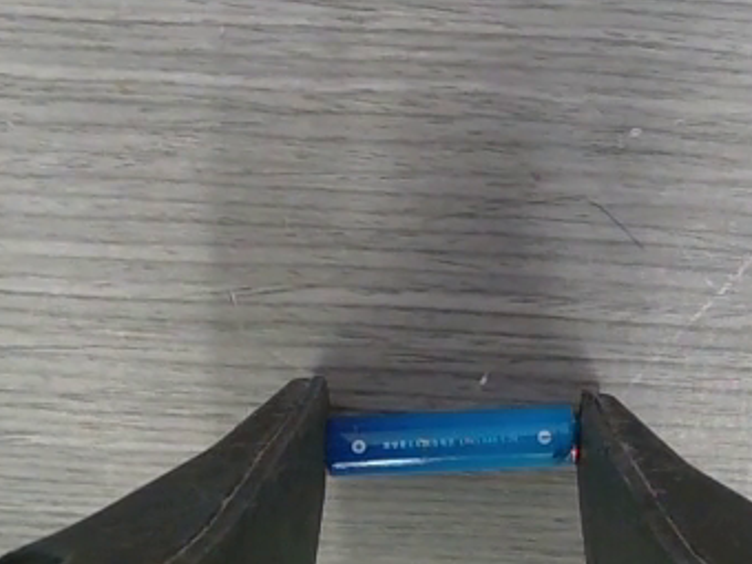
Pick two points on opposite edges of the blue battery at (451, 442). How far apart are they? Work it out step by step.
Physical size ≈ 1.0 cm
Edges: (450, 413), (453, 473)
Size in the image = √((453 - 450)² + (473 - 413)²) = 60 px
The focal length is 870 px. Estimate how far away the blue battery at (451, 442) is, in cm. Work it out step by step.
Distance from the camera = focal length × physical size / size in the image = 870 × 1.0 / 60 = 14.5 cm
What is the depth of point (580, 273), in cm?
14.6
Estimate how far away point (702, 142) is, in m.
0.142
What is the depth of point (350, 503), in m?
0.155
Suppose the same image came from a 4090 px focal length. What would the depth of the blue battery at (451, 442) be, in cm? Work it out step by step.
Distance from the camera = focal length × physical size / size in the image = 4090 × 1.0 / 60 = 68.2 cm
